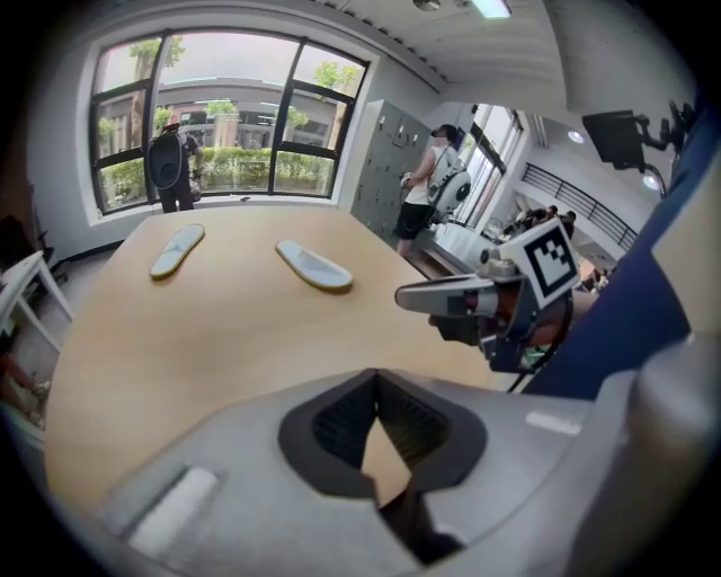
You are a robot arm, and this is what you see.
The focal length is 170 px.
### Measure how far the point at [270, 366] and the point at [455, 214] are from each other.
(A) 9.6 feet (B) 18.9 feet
B

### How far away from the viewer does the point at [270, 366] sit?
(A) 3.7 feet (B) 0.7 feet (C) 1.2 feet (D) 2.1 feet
B

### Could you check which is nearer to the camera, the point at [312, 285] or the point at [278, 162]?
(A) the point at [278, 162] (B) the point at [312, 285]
B

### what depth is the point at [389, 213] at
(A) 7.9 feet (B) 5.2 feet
A

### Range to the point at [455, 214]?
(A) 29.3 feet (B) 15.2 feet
B

